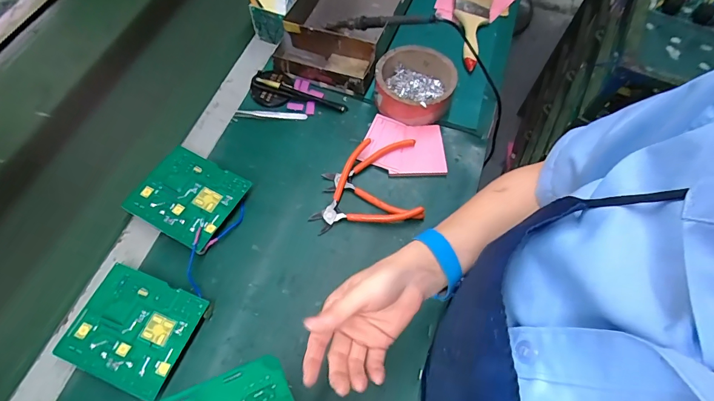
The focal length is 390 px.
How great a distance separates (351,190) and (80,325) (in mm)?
361

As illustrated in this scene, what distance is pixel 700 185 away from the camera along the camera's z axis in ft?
0.530

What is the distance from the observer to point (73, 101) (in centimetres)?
60.2

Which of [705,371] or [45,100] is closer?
[705,371]

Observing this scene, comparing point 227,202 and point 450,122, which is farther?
point 450,122

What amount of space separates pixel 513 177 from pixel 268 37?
48.6 centimetres

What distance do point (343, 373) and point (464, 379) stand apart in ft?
0.313

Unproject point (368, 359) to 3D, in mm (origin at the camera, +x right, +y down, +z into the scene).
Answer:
(10, 132, 319)

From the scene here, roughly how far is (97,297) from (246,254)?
17.3cm

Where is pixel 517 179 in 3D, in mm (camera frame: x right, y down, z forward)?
(161, -21, 386)

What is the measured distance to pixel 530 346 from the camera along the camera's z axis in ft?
0.751

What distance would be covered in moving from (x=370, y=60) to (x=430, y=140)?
16.1 centimetres

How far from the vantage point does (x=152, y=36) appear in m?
0.635

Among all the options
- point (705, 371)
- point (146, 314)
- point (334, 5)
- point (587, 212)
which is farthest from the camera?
point (334, 5)

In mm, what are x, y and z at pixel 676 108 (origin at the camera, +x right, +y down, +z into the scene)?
(198, -57, 238)

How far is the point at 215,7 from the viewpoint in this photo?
0.658 meters

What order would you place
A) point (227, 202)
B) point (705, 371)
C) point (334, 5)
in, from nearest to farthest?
point (705, 371), point (227, 202), point (334, 5)

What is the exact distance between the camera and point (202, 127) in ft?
1.955

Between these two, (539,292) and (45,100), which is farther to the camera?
(45,100)

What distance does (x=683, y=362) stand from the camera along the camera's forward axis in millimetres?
150

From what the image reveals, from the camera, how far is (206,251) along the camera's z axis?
1.641 ft

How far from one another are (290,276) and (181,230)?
151mm

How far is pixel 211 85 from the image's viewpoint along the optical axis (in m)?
0.681
